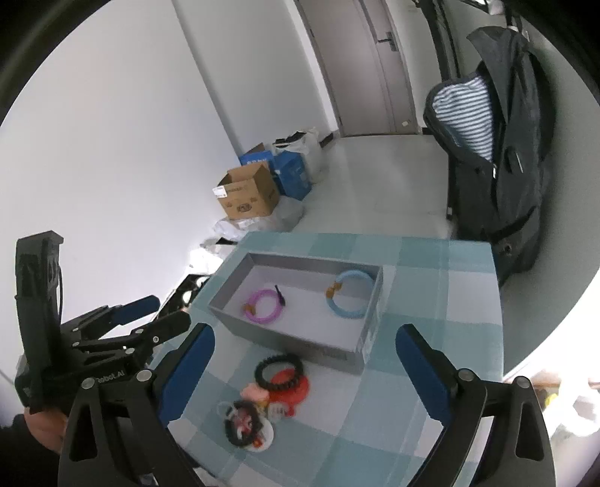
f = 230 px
Let me know the depth of point column 245, row 87. No need to be exact.
I'd say 1.18 m.
Going by depth from the camera, is point column 312, row 299 the nearer one relative to point column 402, row 118? Yes or no?
Yes
Which is more close to camera, point column 146, row 395 or point column 272, row 413?
Point column 146, row 395 is closest.
Can you measure point column 245, row 87 to point column 402, row 118? No need to be exact.
It comes to 1.50 m.
Quick one: depth of point column 192, row 88? No need to be exact.
Depth: 0.85 m.
What's the camera depth reading for point column 143, row 322? No need to be exact.
Around 0.87 m.
